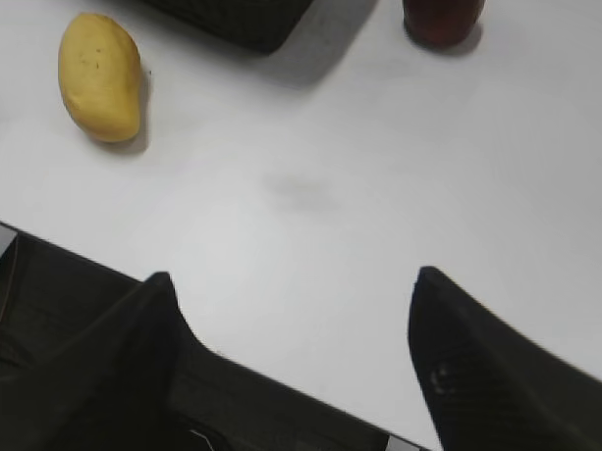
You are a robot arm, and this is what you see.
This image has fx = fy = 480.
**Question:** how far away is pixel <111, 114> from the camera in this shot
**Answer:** about 31.8 cm

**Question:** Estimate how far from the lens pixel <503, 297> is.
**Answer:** about 30.6 cm

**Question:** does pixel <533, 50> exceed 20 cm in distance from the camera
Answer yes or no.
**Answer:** yes

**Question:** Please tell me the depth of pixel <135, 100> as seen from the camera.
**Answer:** about 33.5 cm

